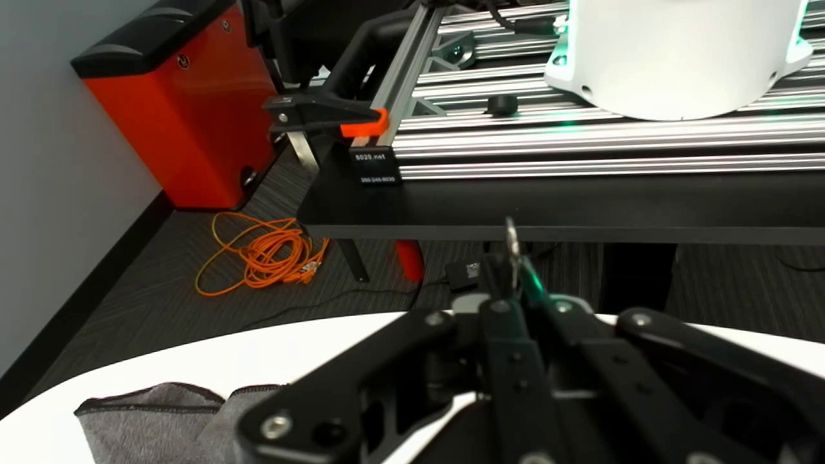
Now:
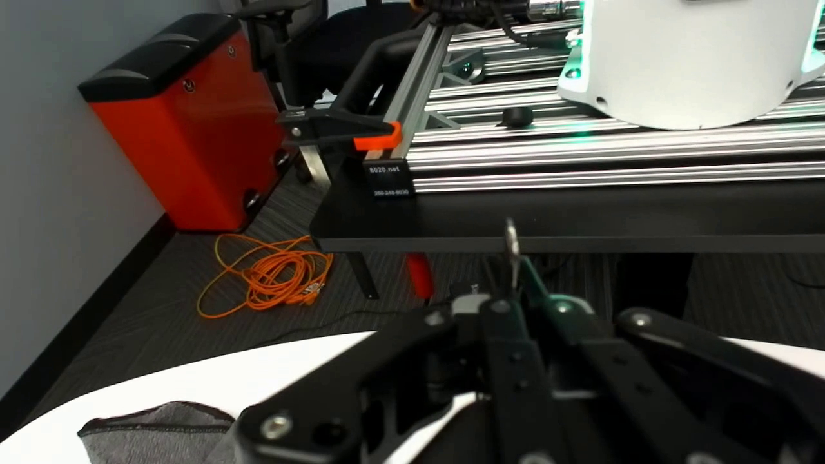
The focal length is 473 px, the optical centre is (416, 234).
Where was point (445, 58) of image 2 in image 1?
[434, 42]
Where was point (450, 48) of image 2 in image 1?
[440, 30]
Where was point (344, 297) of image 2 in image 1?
[341, 276]
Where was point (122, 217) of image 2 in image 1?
[119, 195]
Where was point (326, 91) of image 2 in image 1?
[322, 68]
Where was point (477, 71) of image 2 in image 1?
[467, 55]
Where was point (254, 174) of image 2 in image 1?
[250, 152]
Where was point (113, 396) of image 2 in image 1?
[110, 375]
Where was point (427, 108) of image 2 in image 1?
[414, 94]
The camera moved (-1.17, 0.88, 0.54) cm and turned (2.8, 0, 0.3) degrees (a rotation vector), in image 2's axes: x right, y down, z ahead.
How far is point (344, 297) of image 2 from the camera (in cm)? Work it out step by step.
In image 1: (341, 276)
Lens distortion: small
Without the rotation = (341, 276) rotated by (-2.8, 0, -0.3) degrees = (341, 300)
Disparity in x = 341 - 344 = -3 px, too small to triangulate
Estimated depth ≈ 148.6 cm
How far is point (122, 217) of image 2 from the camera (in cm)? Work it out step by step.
In image 1: (119, 195)
Lens distortion: small
Without the rotation = (119, 195) rotated by (-2.8, 0, -0.3) degrees = (120, 220)
Disparity in y = 220 - 217 = 3 px, too small to triangulate
Estimated depth ≈ 168.2 cm
